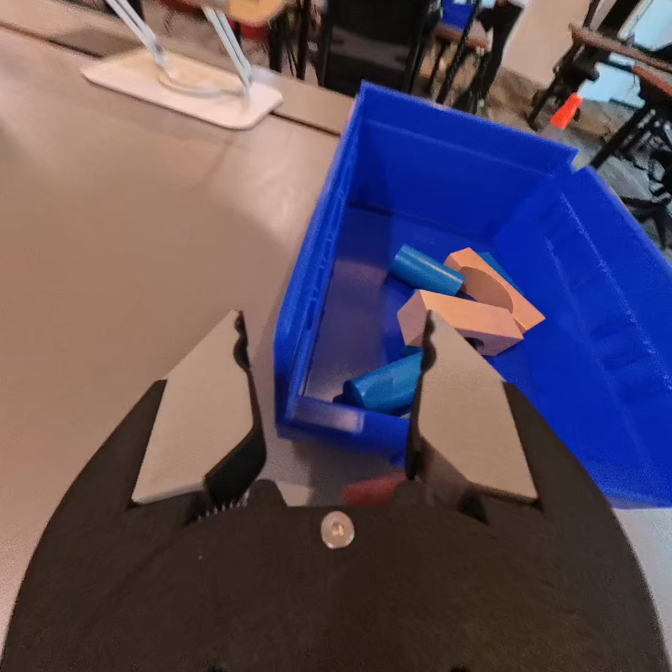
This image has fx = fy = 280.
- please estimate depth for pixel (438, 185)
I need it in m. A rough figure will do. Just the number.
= 0.30
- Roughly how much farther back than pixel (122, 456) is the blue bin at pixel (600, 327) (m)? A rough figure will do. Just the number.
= 0.13
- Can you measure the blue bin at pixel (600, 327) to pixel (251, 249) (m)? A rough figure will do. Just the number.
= 0.28
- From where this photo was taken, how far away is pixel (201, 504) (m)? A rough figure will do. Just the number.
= 0.06
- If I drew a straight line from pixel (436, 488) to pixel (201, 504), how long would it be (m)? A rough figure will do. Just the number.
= 0.05
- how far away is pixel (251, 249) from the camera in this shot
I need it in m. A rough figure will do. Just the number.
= 0.26
